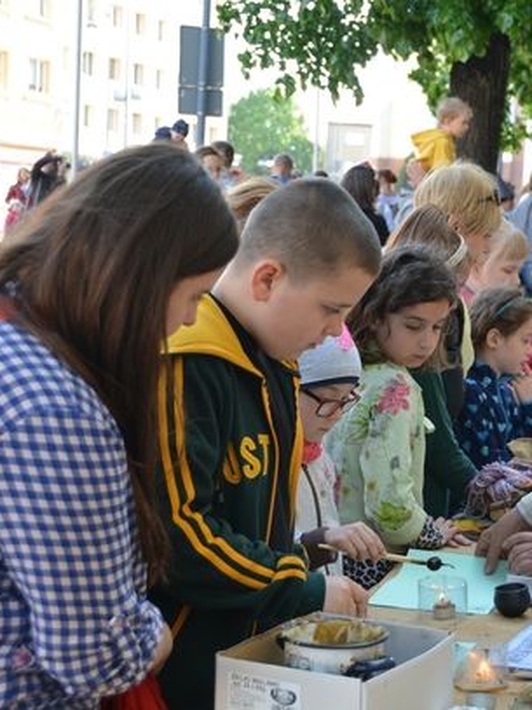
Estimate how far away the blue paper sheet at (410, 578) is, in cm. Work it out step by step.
Edge pixels: (372, 591), (493, 599)
True size ≈ 27.5 cm
Apparent size = √((493 - 372)² + (599 - 591)²) = 121 px
Focal length ≈ 1420 px
Distance from the camera = focal length × true size / apparent size = 1420 × 27.5 / 121 = 322.7 cm
